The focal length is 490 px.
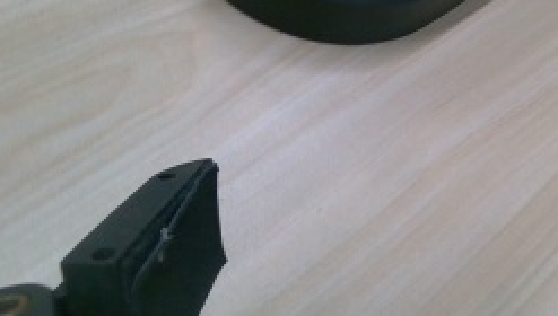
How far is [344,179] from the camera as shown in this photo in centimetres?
19.6

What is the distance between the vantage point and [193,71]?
0.206m

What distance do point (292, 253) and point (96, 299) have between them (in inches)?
4.70

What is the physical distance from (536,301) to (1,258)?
0.196m

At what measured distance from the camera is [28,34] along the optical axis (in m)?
0.204

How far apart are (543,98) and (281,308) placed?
0.158 m

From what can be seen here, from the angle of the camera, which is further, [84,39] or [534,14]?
[534,14]

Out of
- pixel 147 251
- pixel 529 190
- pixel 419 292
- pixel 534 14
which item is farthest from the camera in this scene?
pixel 534 14

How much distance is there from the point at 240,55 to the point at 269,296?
0.327 ft

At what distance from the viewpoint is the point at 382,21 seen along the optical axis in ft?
0.671

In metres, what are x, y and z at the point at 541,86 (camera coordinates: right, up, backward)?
(0.129, 0.035, -0.225)

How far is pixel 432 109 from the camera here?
0.698 ft

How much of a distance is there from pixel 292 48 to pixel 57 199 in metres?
0.108

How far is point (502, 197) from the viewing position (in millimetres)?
201

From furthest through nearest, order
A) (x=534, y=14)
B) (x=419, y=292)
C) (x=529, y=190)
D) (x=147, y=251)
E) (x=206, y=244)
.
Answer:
1. (x=534, y=14)
2. (x=529, y=190)
3. (x=419, y=292)
4. (x=206, y=244)
5. (x=147, y=251)

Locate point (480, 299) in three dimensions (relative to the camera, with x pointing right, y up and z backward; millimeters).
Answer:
(79, -56, -184)

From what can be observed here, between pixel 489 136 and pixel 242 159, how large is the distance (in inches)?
4.33

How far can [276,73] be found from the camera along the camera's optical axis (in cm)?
21.0

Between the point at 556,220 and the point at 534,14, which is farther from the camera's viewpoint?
the point at 534,14

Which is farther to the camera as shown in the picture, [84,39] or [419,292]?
[84,39]

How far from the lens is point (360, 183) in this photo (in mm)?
196

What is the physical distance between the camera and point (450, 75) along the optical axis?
0.220 metres

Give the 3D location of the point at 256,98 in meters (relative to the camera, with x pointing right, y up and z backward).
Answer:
(-0.008, 0.025, -0.205)
